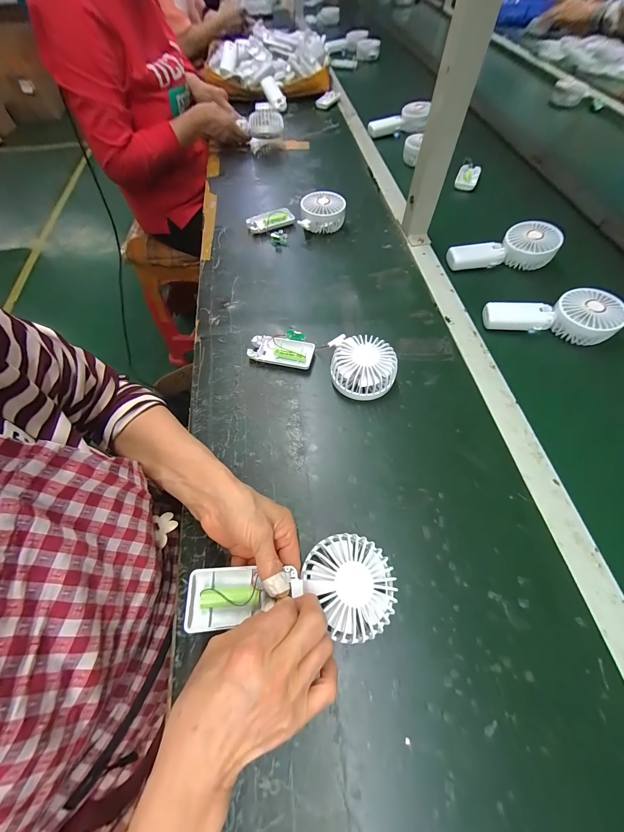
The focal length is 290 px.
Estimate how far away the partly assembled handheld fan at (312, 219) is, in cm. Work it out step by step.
Edge pixels: (246, 224), (346, 208)
Real span ≈ 20.3 cm
Span in the image = √((346 − 246)² + (224 − 208)²) = 101 px
Distance from the camera = focal length × real span ÷ span in the image = 290 × 20.3 ÷ 101 = 58.3 cm
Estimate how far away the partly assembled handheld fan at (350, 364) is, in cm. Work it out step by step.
Edge pixels: (248, 357), (397, 363)
Real span ≈ 21.1 cm
Span in the image = √((397 − 248)² + (363 − 357)²) = 149 px
Distance from the camera = focal length × real span ÷ span in the image = 290 × 21.1 ÷ 149 = 41.1 cm
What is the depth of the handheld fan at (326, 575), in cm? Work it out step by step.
Edge pixels: (189, 576), (397, 589)
Real span ≈ 18.7 cm
Span in the image = √((397 − 189)² + (589 − 576)²) = 208 px
Distance from the camera = focal length × real span ÷ span in the image = 290 × 18.7 ÷ 208 = 26.1 cm
